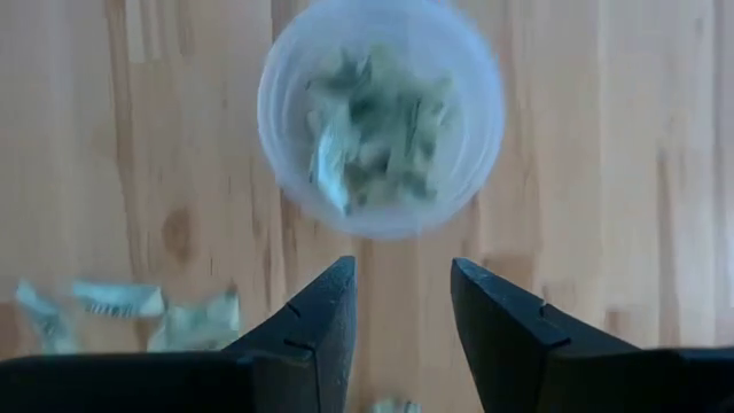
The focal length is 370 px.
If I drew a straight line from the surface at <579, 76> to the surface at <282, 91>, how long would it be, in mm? roughly 212 mm
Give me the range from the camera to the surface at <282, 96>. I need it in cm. roughly 16.2 cm
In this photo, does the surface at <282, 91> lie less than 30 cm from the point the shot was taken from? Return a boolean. true
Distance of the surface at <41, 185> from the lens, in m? roughly 0.227 m
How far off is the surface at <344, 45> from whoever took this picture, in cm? roughly 17.7 cm
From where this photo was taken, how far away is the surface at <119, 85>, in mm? roughly 229 mm
